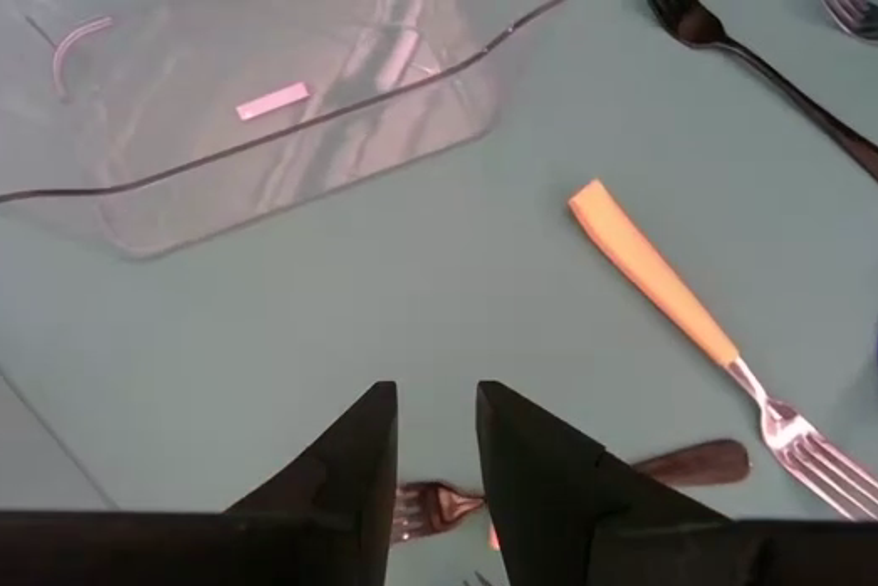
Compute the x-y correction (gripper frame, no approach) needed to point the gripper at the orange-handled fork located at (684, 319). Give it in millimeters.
It's 134 mm to the right and 39 mm down in the gripper's frame.
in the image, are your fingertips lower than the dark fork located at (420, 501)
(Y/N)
N.
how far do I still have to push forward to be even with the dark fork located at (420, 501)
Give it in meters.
0.11 m from the fingertips.
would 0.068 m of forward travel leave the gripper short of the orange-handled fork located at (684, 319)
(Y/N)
Y
